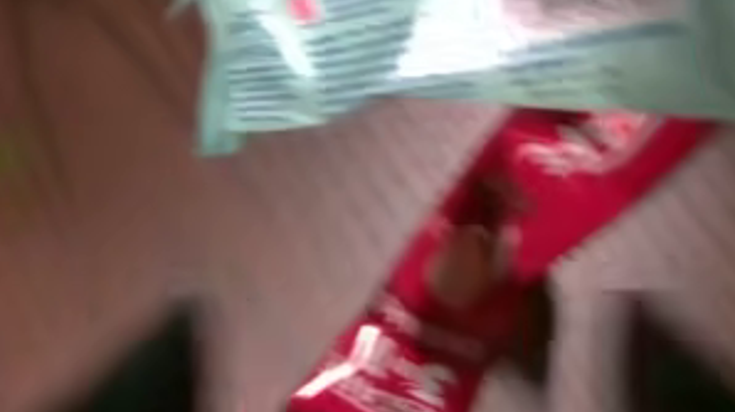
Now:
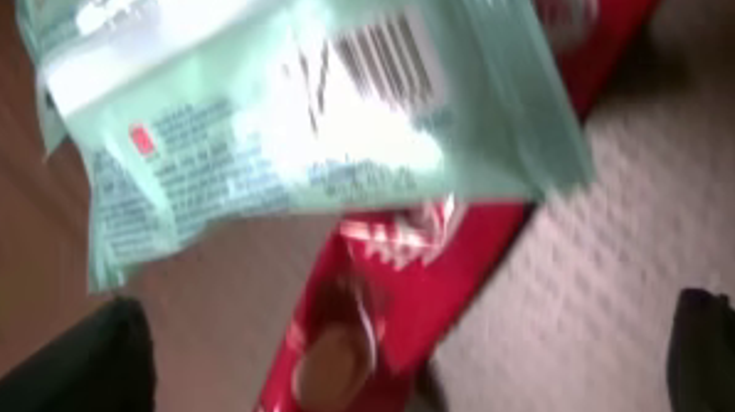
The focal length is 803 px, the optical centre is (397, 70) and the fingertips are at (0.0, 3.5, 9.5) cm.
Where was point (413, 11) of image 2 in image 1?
out of view
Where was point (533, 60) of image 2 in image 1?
out of view
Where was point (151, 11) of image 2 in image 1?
out of view
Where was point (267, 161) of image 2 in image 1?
[452, 42]
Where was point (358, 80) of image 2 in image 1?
out of view
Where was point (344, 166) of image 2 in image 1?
[544, 58]
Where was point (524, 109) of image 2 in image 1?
out of view
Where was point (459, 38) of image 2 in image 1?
out of view
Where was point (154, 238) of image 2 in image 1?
[289, 107]
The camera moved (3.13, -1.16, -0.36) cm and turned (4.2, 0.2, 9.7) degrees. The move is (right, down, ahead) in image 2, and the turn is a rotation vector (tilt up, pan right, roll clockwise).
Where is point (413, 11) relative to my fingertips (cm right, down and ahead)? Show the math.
Match in image 1: out of view, so can't triangulate
Depth ≈ 11.9 cm
Right of the camera = (x − centre x) × depth / focal length = (413 − 397) × 11.9 / 803 = 0.2 cm
Down from the camera = (y − centre y) × depth / focal length = (11 − 70) × 11.9 / 803 = -0.9 cm
Offset = (right, down, depth) − fingertips = (0.2, -0.9, 11.9) − (0.0, 3.5, 9.5) = (0.2, -4.4, 2.4) cm
Between the fingers? no
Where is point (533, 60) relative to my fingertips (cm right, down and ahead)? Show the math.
Match in image 1: out of view, so can't triangulate
Depth ≈ 11.6 cm
Right of the camera = (x − centre x) × depth / focal length = (533 − 397) × 11.6 / 803 = 2.0 cm
Down from the camera = (y − centre y) × depth / focal length = (60 − 70) × 11.6 / 803 = -0.1 cm
Offset = (right, down, depth) − fingertips = (2.0, -0.1, 11.6) − (0.0, 3.5, 9.5) = (2.0, -3.6, 2.1) cm
Between the fingers? no
